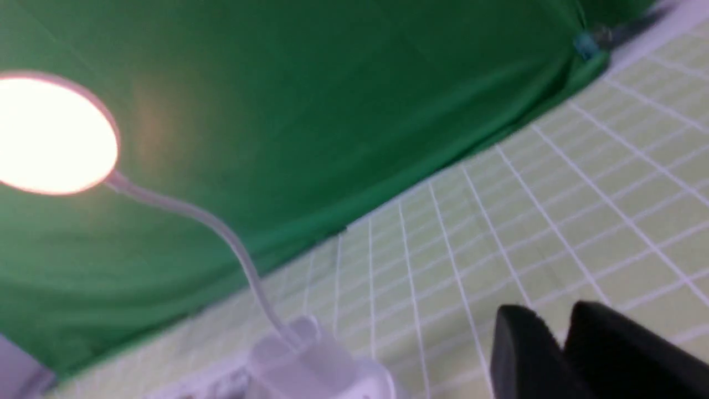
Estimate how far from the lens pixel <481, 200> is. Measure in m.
0.554 meters
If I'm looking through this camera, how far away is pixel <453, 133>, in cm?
66.1 centimeters
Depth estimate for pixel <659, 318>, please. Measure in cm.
31.7 centimeters
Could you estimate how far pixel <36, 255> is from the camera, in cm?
73.7 centimeters
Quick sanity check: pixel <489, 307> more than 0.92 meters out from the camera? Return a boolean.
false
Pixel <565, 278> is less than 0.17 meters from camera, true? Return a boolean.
false
